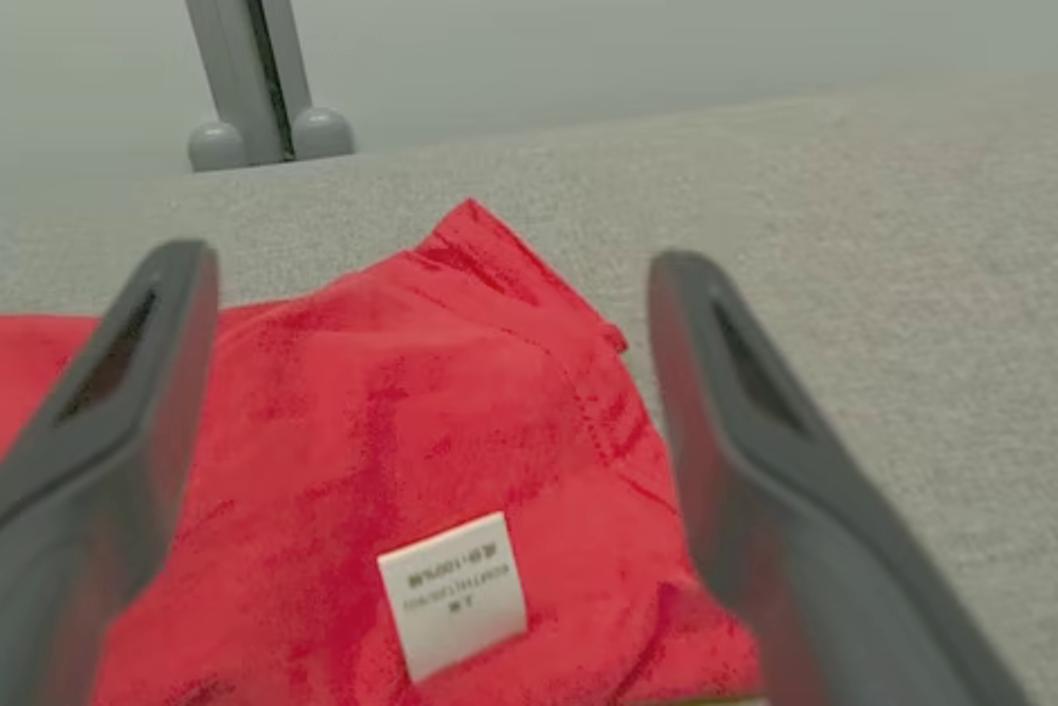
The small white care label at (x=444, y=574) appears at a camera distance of 8 in.
